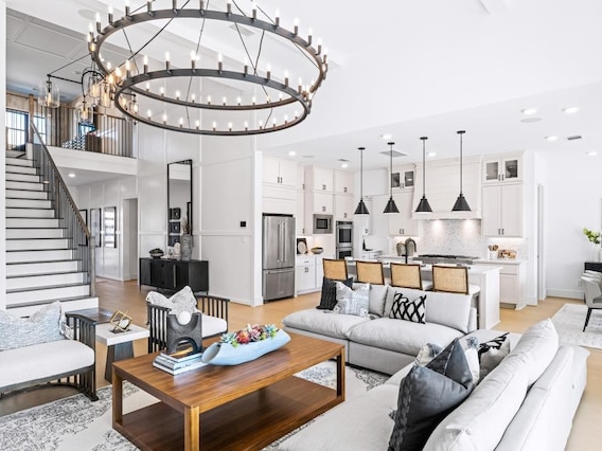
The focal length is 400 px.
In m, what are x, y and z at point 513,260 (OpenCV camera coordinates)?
(3.86, 0.64, 7.25)

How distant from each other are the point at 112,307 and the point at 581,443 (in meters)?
7.13

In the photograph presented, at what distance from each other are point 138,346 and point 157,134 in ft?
20.6

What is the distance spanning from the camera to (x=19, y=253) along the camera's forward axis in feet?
20.5

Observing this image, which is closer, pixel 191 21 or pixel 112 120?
pixel 191 21

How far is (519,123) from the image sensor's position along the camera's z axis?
5307 millimetres

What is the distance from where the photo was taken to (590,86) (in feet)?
12.9

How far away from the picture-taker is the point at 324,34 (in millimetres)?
5003

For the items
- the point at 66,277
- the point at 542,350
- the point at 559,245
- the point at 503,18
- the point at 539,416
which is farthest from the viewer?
the point at 559,245

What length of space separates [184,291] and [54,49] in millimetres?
7504

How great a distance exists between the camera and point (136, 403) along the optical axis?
3.27m

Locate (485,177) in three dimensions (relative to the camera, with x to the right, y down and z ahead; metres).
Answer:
(3.56, -0.93, 7.71)

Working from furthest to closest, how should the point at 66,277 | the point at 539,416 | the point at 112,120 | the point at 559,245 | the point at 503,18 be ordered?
the point at 112,120 > the point at 559,245 > the point at 66,277 > the point at 503,18 > the point at 539,416

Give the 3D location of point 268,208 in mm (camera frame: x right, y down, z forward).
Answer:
(-618, -335, 7773)

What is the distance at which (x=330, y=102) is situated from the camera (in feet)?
19.7

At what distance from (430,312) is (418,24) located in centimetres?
335

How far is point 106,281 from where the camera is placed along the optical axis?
1134 centimetres

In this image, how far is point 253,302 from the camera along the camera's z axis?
24.1 ft

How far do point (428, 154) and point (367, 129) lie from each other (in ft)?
7.94

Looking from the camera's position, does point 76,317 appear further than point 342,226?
No

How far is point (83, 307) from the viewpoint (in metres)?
5.86

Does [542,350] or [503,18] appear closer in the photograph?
[542,350]

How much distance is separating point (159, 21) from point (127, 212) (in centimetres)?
776
